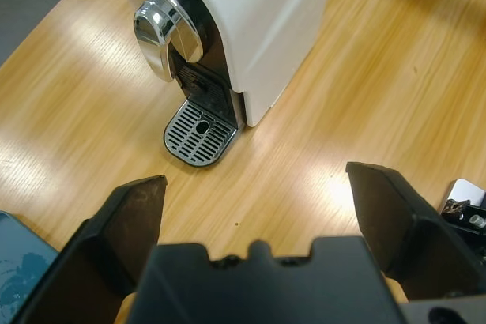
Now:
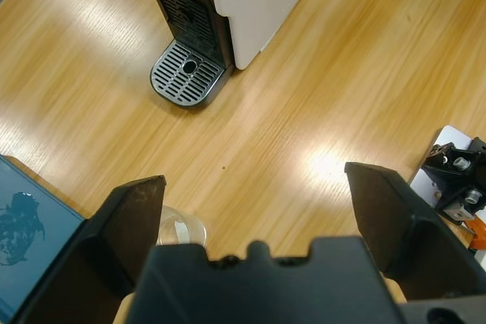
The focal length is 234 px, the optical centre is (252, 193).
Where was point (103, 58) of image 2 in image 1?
[116, 114]
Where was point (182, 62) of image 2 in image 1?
[194, 123]
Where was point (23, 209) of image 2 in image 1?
[33, 270]
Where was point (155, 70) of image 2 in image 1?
[168, 131]
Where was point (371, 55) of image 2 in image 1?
[379, 108]
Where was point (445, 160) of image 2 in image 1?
[461, 217]
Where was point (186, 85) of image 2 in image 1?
[200, 145]
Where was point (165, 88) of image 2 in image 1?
[179, 149]
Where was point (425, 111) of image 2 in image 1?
[437, 163]
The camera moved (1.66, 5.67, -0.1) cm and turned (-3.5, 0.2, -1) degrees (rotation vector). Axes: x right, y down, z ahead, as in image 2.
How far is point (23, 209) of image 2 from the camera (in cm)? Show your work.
Same point in image 1: (33, 270)
Lens distortion: small
Corrected for the turn = (33, 270) rotated by (3.5, -0.2, 1) degrees = (34, 251)
Disparity in y = 251 - 209 = 42 px
Pixels from centre = 251 - 193 = 58 px
Depth = (focal length * move down - pixels from centre * move ahead) / disparity = (234 * 5.67 - 58 * (-0.1)) / 42 = (1326.78 - (-5.8)) / 42 = 1332.58 / 42 = 31.7 cm
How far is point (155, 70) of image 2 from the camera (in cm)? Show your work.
Same point in image 1: (168, 131)
Lens distortion: small
Corrected for the turn = (168, 131) rotated by (3.5, -0.2, 1) degrees = (167, 114)
Disparity in y = 114 - 70 = 44 px
Pixels from centre = 114 - 193 = -79 px
Depth = (focal length * move down - pixels from centre * move ahead) / disparity = (234 * 5.67 - (-79) * (-0.1)) / 44 = (1326.78 - 7.9) / 44 = 1318.88 / 44 = 30.0 cm
